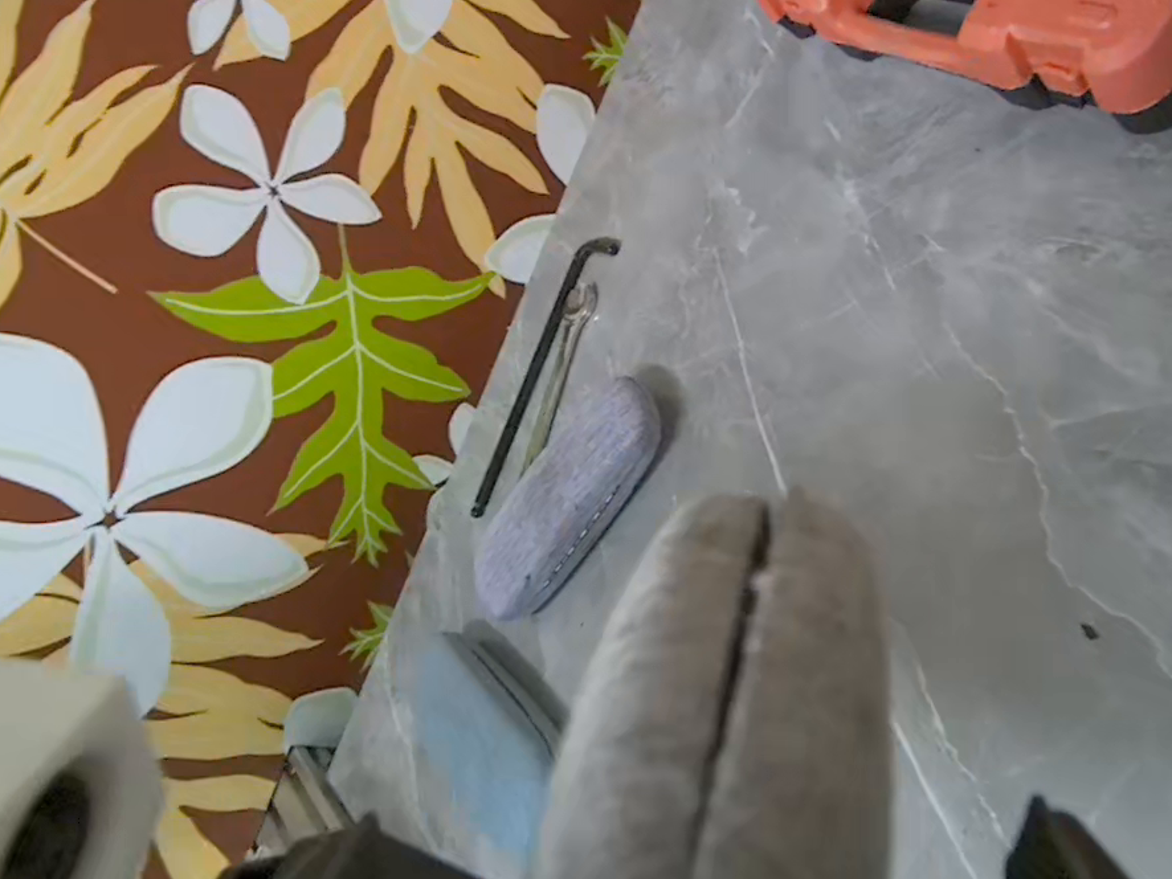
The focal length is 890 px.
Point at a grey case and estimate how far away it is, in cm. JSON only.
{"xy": [558, 514], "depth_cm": 50.8}
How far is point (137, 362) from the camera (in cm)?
58.9
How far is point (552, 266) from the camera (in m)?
0.677
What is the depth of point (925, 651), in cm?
36.6
